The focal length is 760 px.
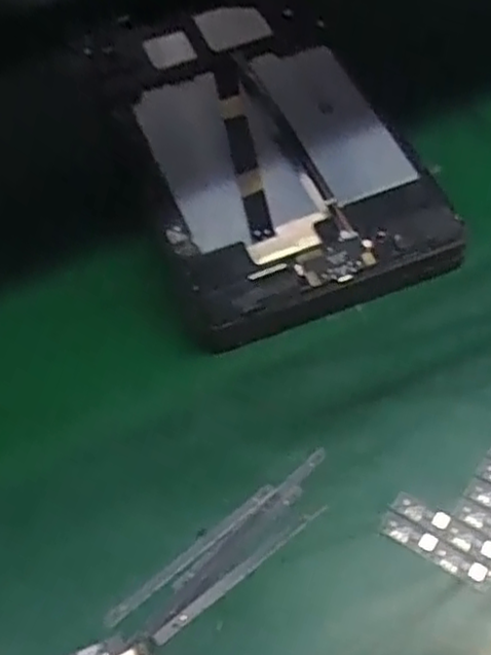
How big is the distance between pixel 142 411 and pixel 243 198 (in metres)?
0.137

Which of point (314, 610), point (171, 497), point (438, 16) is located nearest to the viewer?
point (314, 610)

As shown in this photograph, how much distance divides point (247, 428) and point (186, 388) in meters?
0.038

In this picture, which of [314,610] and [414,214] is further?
[414,214]

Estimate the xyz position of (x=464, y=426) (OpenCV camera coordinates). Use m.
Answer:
(0.107, 0.048, 0.364)

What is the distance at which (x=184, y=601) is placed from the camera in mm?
331

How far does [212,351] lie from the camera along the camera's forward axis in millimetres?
401

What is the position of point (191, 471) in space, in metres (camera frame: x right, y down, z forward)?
(-0.026, 0.070, 0.368)

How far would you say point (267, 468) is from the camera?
363 millimetres

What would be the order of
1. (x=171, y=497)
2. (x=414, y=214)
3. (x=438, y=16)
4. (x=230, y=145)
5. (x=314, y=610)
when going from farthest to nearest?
1. (x=438, y=16)
2. (x=230, y=145)
3. (x=414, y=214)
4. (x=171, y=497)
5. (x=314, y=610)

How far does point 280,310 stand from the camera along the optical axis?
1.305 ft

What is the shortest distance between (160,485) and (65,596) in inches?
2.58

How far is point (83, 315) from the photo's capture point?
423 millimetres

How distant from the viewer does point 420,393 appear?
376 mm

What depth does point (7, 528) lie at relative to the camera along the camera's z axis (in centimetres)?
36.1

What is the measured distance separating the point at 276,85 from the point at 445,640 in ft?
1.114

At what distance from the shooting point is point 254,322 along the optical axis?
1.303ft

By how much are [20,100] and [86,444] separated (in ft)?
0.780

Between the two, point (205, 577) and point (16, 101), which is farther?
point (16, 101)

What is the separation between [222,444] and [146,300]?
9.3 cm

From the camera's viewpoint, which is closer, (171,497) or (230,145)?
(171,497)

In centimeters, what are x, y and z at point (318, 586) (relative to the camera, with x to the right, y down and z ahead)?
(3.2, 11.5, 33.1)

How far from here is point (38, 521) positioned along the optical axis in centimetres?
36.1
